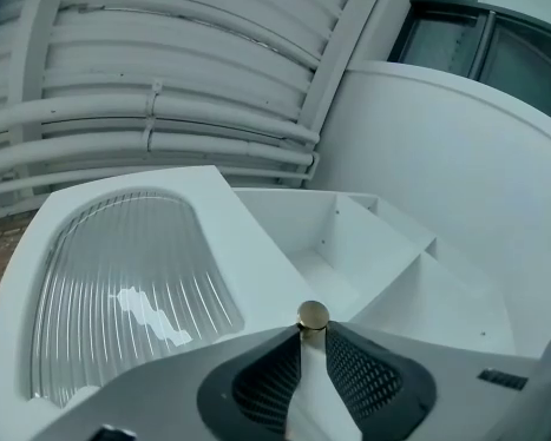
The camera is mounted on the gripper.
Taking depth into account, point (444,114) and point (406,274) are 93.2 centimeters apart.
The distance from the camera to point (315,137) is 110.7 centimeters.
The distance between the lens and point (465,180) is 56.5 centimeters.
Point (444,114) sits 61.2 centimeters from the camera.
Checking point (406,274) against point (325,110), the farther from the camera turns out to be point (325,110).
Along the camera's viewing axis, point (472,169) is 52.9 centimeters out.
